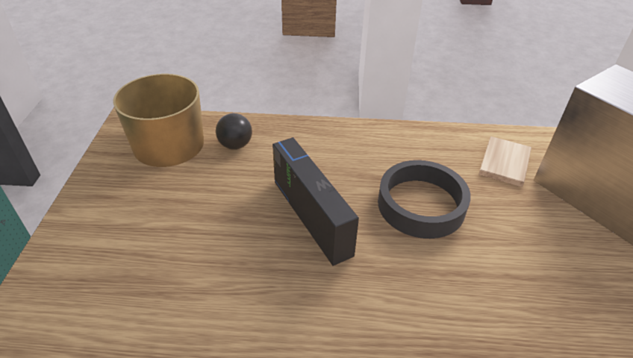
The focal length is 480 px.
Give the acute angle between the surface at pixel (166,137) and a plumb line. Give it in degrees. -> 4
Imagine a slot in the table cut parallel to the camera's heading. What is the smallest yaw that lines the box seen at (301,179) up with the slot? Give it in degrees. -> 29
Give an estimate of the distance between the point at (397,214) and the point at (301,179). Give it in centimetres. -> 10.1
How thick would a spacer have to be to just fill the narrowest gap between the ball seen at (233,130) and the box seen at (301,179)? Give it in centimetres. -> 6.1
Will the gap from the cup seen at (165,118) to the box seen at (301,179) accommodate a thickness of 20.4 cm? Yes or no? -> no
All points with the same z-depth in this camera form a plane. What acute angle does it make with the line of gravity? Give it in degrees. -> 43
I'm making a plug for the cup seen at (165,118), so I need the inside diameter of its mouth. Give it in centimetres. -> 8.8
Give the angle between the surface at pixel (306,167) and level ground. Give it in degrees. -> 0
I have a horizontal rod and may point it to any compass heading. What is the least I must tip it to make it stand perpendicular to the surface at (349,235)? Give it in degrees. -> 0
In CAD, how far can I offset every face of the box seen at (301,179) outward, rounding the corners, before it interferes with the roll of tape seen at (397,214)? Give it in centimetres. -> 5.3
